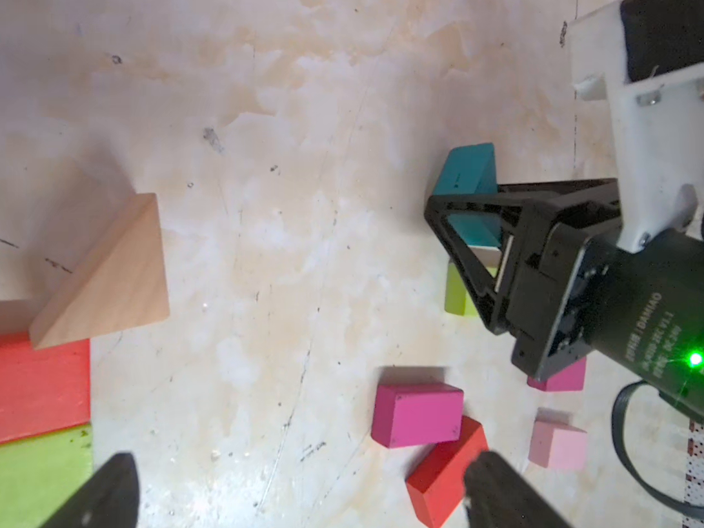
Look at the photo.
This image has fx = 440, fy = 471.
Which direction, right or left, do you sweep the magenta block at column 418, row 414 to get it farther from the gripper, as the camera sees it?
right
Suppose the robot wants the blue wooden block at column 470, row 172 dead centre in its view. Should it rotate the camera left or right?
right
